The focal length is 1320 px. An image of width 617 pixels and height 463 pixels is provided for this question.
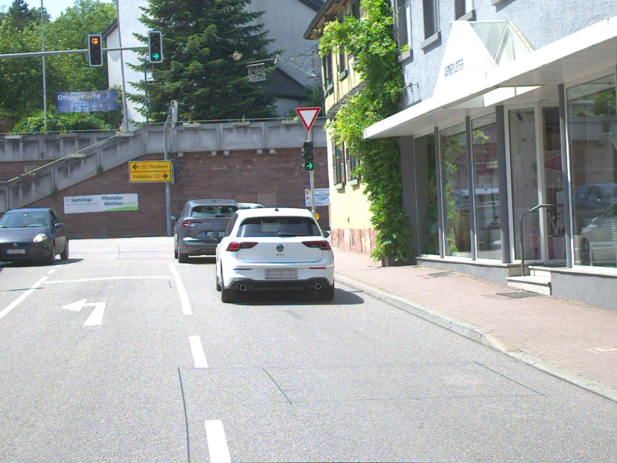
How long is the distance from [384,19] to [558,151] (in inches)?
285

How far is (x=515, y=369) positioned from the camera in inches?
483

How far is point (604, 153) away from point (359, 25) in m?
16.0

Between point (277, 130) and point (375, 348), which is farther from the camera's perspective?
point (277, 130)

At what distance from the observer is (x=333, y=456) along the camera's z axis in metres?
8.19

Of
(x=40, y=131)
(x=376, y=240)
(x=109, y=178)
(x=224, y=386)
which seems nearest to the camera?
(x=224, y=386)

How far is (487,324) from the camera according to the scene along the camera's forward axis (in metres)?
15.3

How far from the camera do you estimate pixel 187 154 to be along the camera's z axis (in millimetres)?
63384

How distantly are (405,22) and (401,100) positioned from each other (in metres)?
1.56

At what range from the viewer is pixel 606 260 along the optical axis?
16.9 metres

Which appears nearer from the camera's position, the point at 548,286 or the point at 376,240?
the point at 548,286

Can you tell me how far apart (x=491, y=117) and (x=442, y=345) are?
8.09m

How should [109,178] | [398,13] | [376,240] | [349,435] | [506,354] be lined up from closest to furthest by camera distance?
[349,435] → [506,354] → [398,13] → [376,240] → [109,178]

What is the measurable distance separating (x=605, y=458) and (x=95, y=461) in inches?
120

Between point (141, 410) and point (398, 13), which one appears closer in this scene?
point (141, 410)

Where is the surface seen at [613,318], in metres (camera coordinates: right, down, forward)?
(3.47, 0.98, 14.98)

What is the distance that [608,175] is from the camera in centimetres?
1735

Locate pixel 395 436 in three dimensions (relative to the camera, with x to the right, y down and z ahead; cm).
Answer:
(58, 135, 872)

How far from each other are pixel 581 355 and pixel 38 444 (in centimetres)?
592

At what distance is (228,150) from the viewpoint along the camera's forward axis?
209ft

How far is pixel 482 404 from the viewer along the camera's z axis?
10099 millimetres

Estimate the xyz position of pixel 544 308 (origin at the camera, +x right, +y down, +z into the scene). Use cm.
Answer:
(297, 96, 1662)

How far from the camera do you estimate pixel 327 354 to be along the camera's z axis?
44.3 ft
